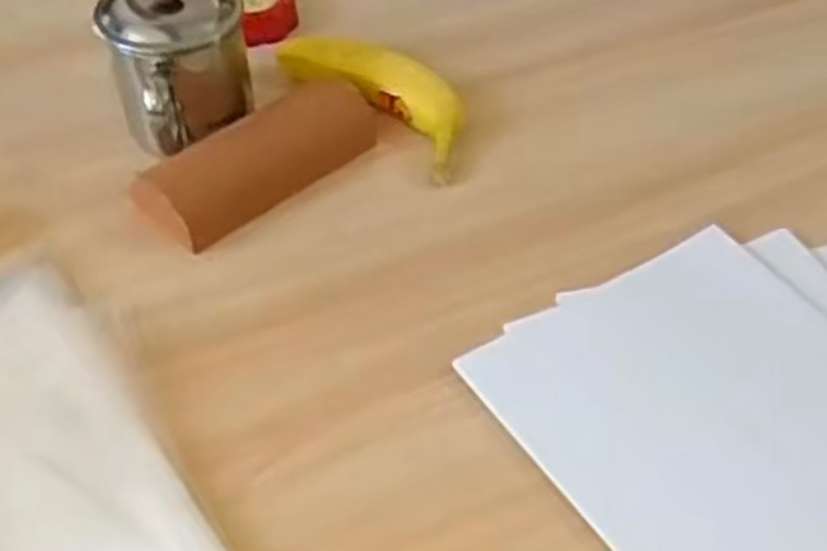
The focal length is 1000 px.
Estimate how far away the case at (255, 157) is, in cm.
64.3
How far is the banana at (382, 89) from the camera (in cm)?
68.8
